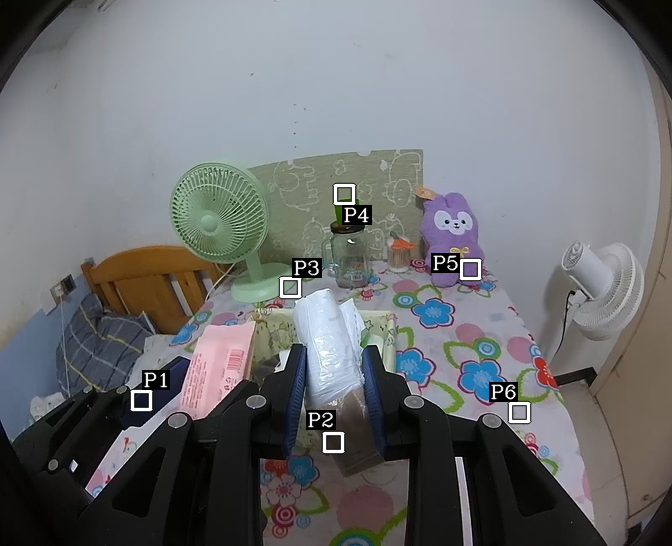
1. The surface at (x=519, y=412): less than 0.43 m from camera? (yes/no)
Yes.
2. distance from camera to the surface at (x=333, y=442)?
0.100 m.
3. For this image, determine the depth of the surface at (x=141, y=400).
0.095 m.
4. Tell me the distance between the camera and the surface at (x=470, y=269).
0.493 m.
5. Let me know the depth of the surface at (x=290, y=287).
0.608 m.
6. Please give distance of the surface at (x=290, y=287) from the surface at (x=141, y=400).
0.516 m.
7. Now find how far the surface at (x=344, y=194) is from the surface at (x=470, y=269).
0.343 m.
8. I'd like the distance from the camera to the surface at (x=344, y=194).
0.604 m.
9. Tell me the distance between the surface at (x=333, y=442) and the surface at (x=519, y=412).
0.298 m.
